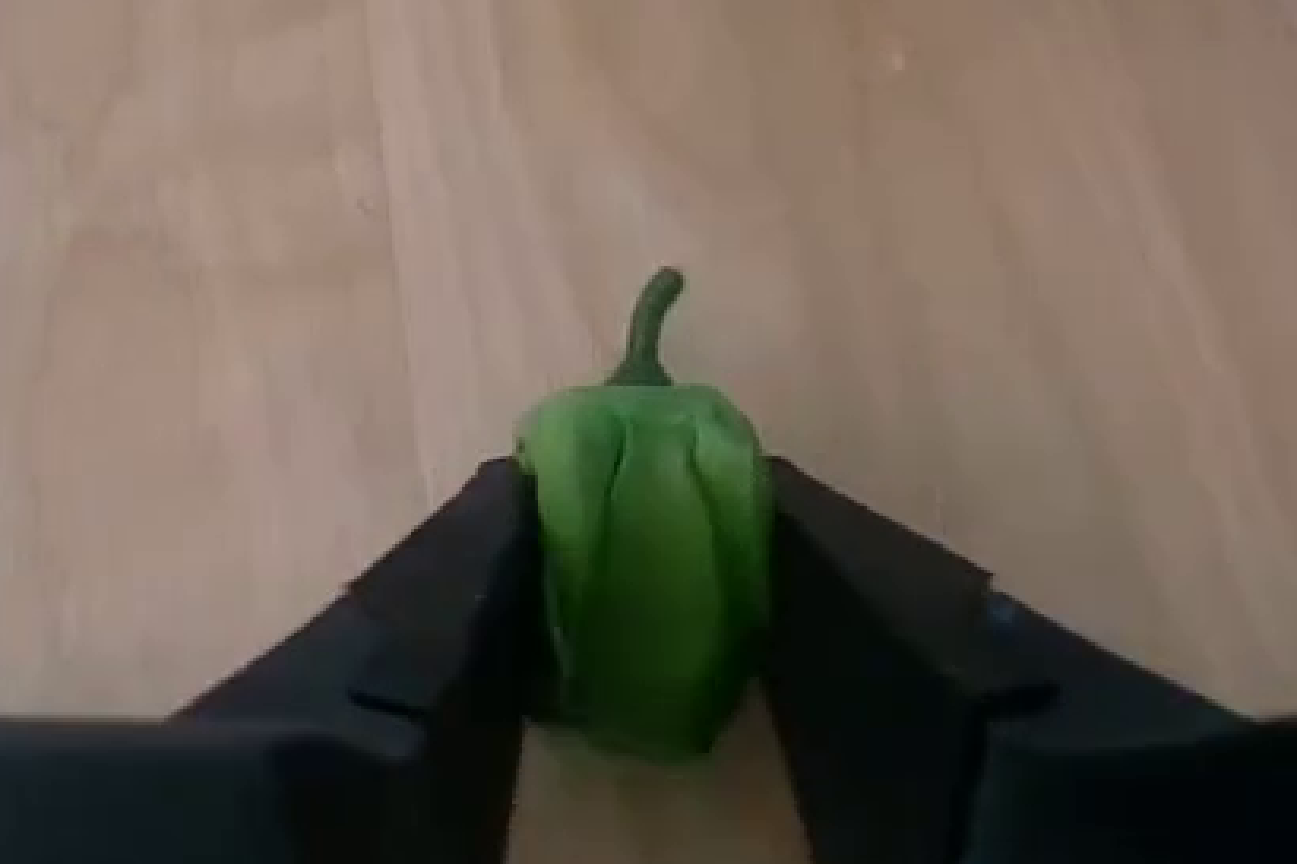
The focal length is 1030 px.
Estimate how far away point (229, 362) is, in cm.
11.5
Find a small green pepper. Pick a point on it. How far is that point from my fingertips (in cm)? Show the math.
Where the fingertips would meet: at (641, 525), depth ~ 11.0 cm
Small green pepper: at (640, 555), depth ~ 9.2 cm
Forward = object depth - fingertip depth = 9.2 - 11.0 = -1.8 cm
Right of the fingertips ~ -0.2 cm
Down from the fingertips ~ 0.0 cm
Straight-line distance = sqrt(forward**2 + right**2 + down**2) = sqrt((-1.8)**2 + (-0.2)**2 + 0.0**2) = 1.8 cm
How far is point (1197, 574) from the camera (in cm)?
10.9
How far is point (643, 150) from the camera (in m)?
0.123
